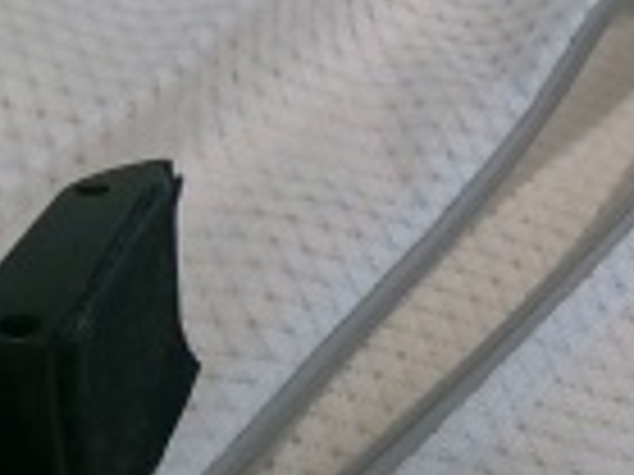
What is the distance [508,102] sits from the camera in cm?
21.8

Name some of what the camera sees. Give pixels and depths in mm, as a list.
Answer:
- little [599,148]: 225 mm

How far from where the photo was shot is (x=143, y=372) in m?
0.094

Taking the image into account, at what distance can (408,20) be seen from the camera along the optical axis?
0.237 m

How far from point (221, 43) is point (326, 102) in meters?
0.027

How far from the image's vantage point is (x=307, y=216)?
0.674 ft

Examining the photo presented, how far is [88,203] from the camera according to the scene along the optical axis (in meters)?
0.099

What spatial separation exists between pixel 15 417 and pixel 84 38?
0.154 meters

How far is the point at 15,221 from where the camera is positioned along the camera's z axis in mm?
192

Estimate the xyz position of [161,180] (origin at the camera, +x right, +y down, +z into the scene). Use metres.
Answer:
(-0.016, -0.006, 0.103)

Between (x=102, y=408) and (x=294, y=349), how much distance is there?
0.106 m

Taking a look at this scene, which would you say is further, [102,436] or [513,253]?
[513,253]

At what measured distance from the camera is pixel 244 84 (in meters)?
0.219

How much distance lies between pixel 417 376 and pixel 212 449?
4.2cm

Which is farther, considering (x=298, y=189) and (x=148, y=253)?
(x=298, y=189)

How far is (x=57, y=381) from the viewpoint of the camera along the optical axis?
0.250 feet

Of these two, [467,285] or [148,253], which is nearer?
[148,253]

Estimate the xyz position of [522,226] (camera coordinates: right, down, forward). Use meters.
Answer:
(0.044, -0.003, 0.211)
